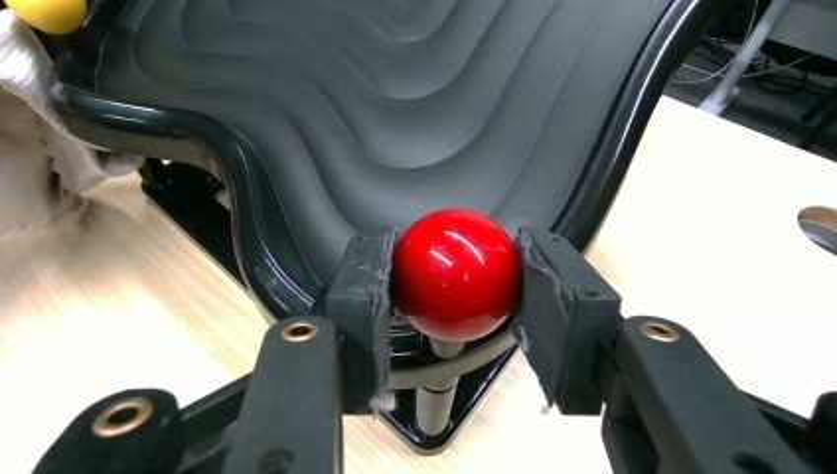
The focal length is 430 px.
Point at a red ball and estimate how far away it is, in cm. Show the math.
Pixel: (455, 273)
Edges: (407, 318), (503, 231)
Span in the image = sqrt((503 - 407)^2 + (318 - 231)^2) = 130 px
Physical span: about 2.9 cm
Distance = focal length * physical span / span in the image = 430 * 2.9 / 130 = 9.6 cm
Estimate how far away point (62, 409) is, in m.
0.214
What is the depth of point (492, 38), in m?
0.171
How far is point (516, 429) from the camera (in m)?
0.212
